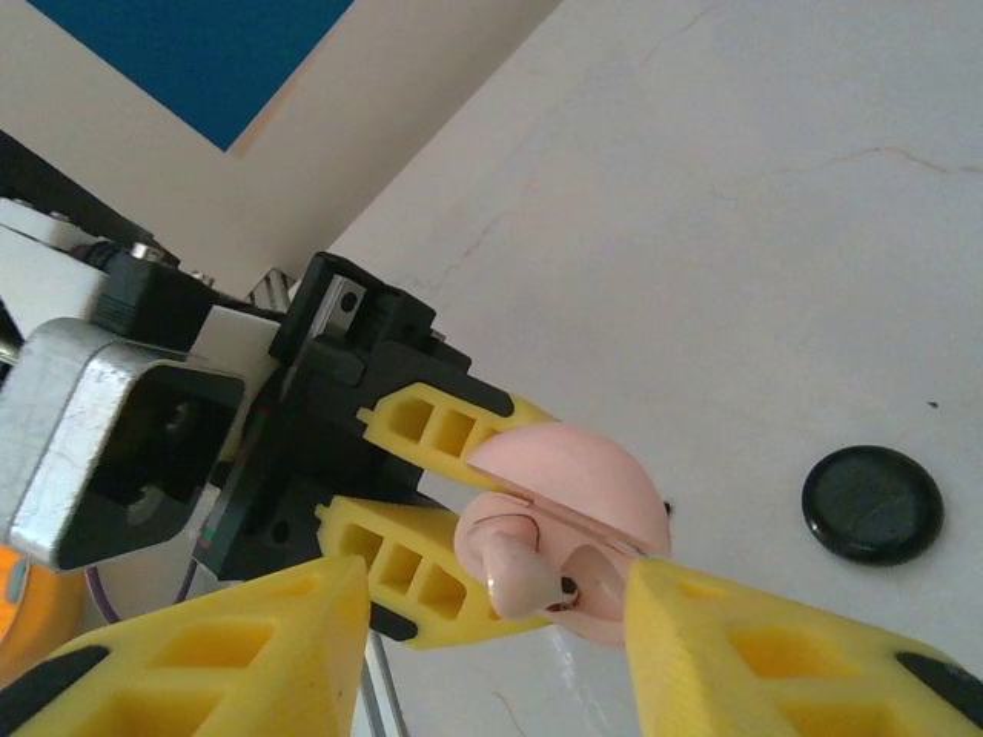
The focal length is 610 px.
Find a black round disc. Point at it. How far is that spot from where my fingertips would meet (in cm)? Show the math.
Where the fingertips would meet: at (497, 584), depth ≈ 9.4 cm
Black round disc: at (871, 502), depth ≈ 23.9 cm
Forward = object depth - fingertip depth = 23.9 - 9.4 = 14.5 cm
Right of the fingertips ≈ 15.2 cm
Down from the fingertips ≈ 2.0 cm
Straight-line distance = sqrt(forward^2 + right^2 + down^2) = sqrt(14.5^2 + 15.2^2 + 2.0^2) = 21.1 cm
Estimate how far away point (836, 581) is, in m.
0.25
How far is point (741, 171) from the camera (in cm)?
37.5
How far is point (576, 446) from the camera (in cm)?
12.1
